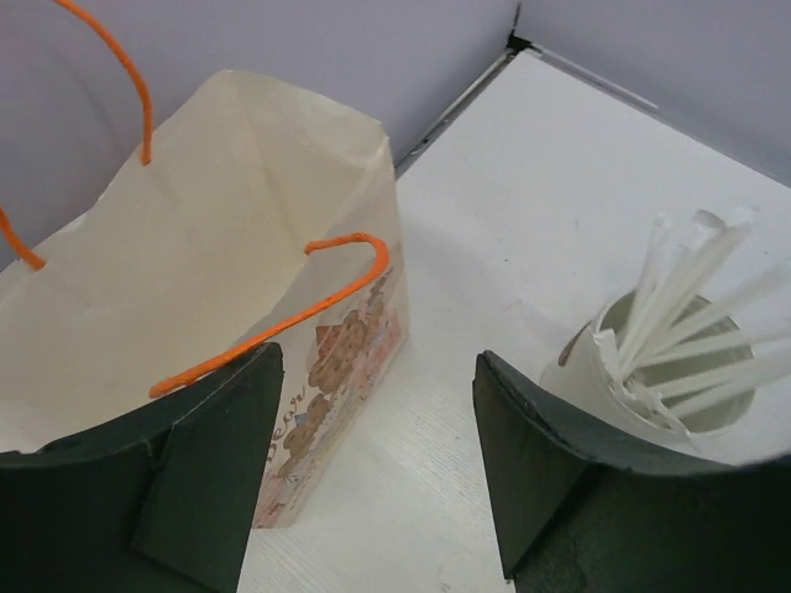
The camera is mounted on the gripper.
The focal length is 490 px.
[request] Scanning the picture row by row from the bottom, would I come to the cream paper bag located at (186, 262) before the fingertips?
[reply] no
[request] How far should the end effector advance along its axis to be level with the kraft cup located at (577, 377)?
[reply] about 0.100 m
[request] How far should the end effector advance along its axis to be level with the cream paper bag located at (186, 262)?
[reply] about 0.146 m
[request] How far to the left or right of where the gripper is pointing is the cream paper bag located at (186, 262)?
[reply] left 0.138 m
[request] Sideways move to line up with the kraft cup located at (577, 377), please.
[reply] right 0.137 m
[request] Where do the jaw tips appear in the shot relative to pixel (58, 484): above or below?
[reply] above
